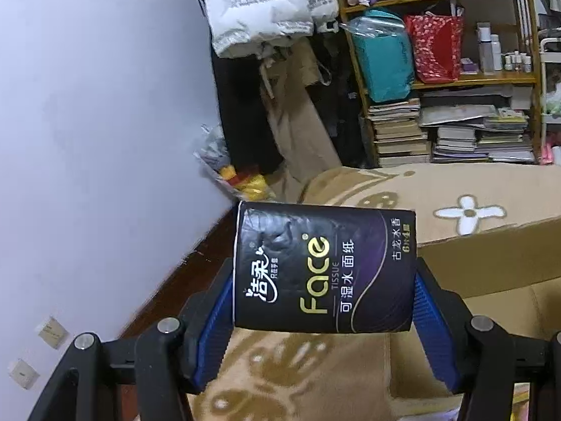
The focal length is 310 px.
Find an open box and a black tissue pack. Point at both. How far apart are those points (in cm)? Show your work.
Open box: at (554, 273), depth ≈ 28.1 cm
Black tissue pack: at (324, 271), depth ≈ 9.6 cm
Gap in the image plane ≈ 28.7 cm
Depth gap = 28.1 − 9.6 = 18.5 cm
Straight-line distance = √(gap in the image plane² + depth gap²) = √(28.7² + 18.5²) = 34.1 cm
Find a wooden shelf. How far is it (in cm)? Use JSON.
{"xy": [480, 80], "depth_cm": 96.2}
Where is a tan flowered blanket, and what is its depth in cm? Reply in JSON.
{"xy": [308, 416], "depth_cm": 25.3}
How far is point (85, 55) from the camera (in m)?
0.706
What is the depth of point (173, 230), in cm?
107.6
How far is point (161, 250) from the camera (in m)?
1.029
